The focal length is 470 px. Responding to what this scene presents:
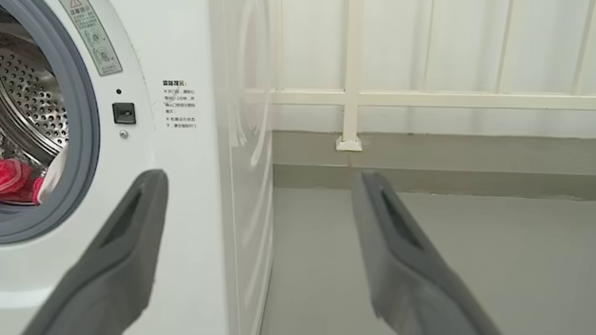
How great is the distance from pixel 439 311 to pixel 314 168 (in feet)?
4.271

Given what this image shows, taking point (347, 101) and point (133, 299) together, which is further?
point (347, 101)

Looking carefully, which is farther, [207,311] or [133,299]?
[207,311]

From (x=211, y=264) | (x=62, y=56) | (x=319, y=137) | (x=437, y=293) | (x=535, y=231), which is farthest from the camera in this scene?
(x=319, y=137)

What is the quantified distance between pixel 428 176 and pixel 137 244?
1.329 meters

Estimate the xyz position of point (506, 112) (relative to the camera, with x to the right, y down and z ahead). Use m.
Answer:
(0.652, -0.175, 1.552)

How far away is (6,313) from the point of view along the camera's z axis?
21.68 inches

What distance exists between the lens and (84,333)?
68 millimetres

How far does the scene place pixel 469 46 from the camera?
1460 millimetres

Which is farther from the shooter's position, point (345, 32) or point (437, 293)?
point (345, 32)

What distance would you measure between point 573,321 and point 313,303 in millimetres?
470

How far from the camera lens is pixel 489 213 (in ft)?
4.183

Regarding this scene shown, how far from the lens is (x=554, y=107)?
139.3cm

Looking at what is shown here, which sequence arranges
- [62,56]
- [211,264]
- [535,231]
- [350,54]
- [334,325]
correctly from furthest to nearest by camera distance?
1. [350,54]
2. [535,231]
3. [334,325]
4. [211,264]
5. [62,56]

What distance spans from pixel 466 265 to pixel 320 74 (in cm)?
73.7

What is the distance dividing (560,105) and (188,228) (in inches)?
49.87

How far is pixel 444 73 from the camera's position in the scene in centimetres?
149.7

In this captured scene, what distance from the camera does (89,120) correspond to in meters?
0.461

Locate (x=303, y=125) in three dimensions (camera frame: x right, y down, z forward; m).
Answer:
(0.012, -0.144, 1.599)

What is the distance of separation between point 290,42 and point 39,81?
831mm

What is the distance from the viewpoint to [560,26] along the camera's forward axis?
4.610 ft

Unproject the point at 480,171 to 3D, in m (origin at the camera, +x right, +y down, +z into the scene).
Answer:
(0.491, 0.011, 1.339)

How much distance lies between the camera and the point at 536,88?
4.839 feet
